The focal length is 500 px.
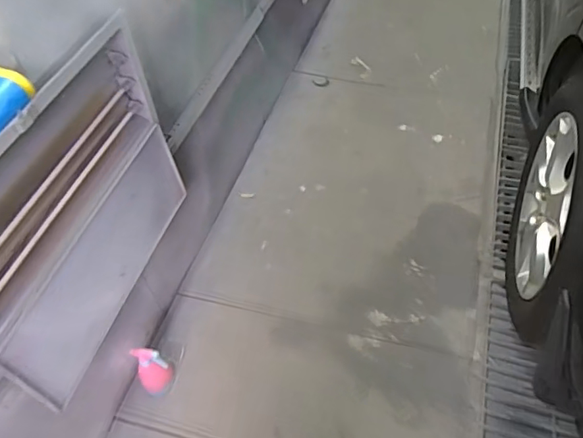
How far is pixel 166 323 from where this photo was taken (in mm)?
1580

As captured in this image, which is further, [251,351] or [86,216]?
[251,351]

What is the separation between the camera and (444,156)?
1920 mm

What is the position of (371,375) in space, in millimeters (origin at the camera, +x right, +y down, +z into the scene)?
(226, 438, 1416)

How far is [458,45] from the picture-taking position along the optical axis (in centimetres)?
236.1

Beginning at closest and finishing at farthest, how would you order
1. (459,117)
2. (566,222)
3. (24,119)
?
(24,119), (566,222), (459,117)

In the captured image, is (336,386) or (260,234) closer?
(336,386)

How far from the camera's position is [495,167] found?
183.9 cm

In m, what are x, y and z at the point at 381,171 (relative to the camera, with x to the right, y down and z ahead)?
(0.354, -0.187, 1.951)

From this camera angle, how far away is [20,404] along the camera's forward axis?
1.084 meters

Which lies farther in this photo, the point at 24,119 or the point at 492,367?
the point at 492,367

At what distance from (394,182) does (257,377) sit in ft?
2.931

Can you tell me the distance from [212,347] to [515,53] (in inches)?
67.86

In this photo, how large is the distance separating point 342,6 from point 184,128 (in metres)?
1.410

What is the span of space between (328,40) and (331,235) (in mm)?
1108

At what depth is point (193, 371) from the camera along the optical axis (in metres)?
1.465

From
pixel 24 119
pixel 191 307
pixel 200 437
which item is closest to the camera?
pixel 24 119

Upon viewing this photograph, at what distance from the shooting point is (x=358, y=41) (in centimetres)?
236.9

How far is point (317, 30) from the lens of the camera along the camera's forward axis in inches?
96.94

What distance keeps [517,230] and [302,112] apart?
40.95 inches

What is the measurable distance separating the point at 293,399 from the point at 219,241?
23.86 inches

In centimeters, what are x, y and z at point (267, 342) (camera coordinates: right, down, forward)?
(-6.8, 36.1, 149.6)

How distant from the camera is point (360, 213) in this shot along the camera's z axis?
1814mm
